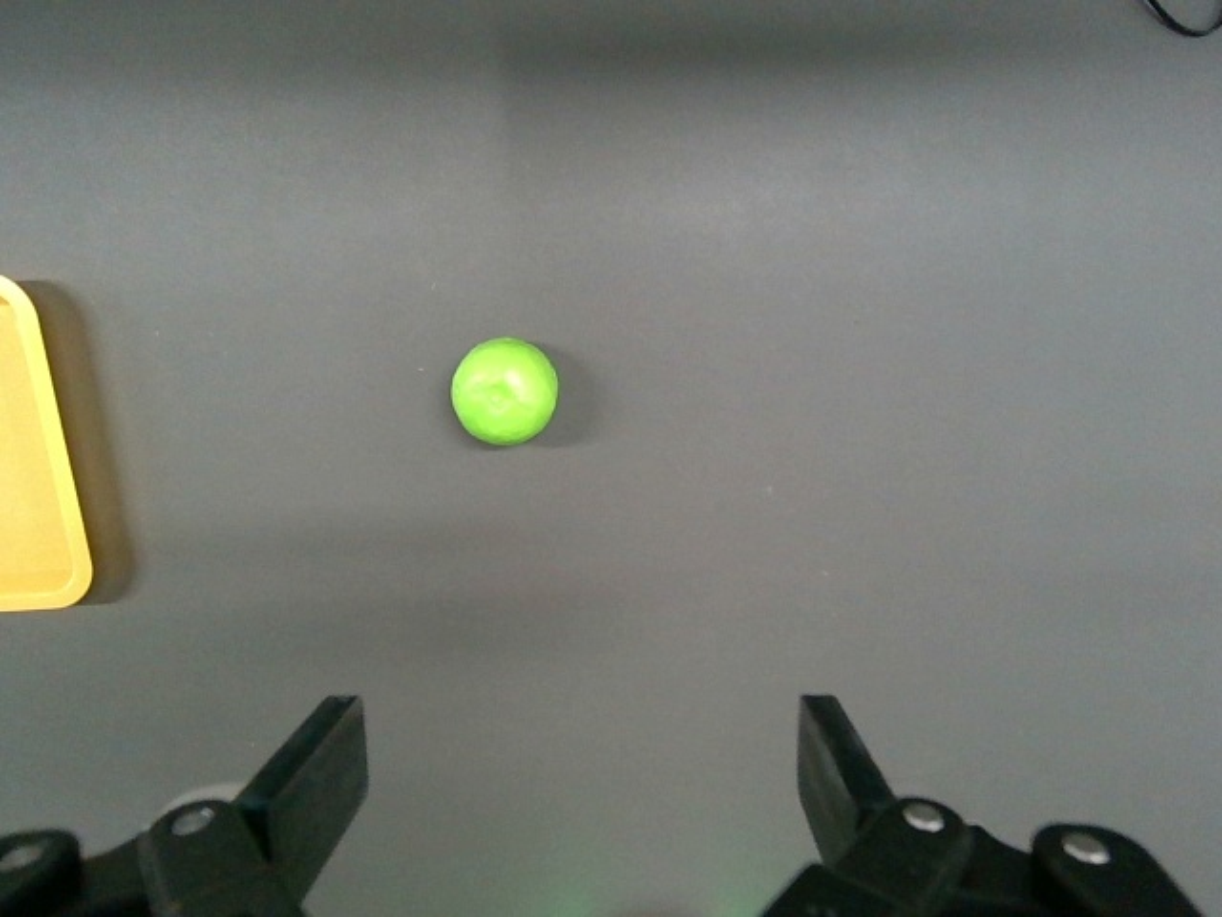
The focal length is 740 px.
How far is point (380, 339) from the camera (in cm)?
56.7
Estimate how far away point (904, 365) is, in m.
0.570
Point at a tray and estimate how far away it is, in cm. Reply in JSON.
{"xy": [39, 478], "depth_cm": 59.1}
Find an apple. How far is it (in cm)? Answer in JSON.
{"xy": [503, 392], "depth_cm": 50.5}
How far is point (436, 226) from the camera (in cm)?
54.9
